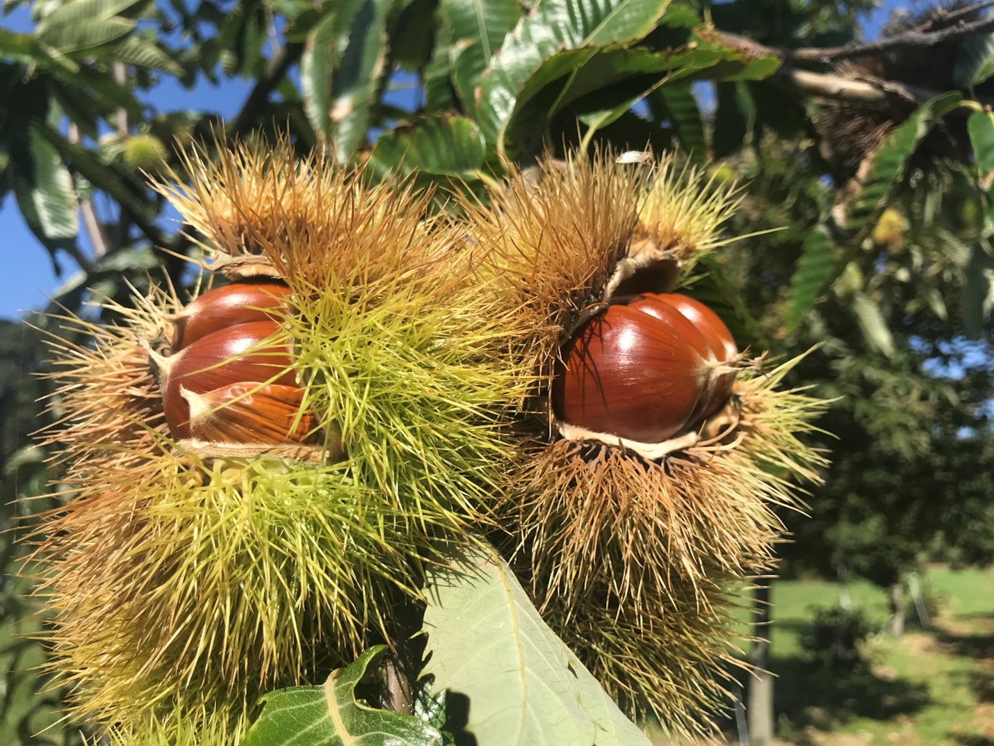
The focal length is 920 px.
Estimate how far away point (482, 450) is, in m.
0.168
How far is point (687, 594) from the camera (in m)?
0.186
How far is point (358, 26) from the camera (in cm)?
24.0
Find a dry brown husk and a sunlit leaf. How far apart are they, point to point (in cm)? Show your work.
Dry brown husk: pixel (612, 498), depth ~ 16.9 cm
Sunlit leaf: pixel (596, 83), depth ~ 20.9 cm
Offset across the image ~ 8.9 cm
Depth offset = 20.9 - 16.9 = 4.0 cm
Total distance = sqrt(offset across the image**2 + depth offset**2) = sqrt(8.9**2 + 4.0**2) = 9.8 cm
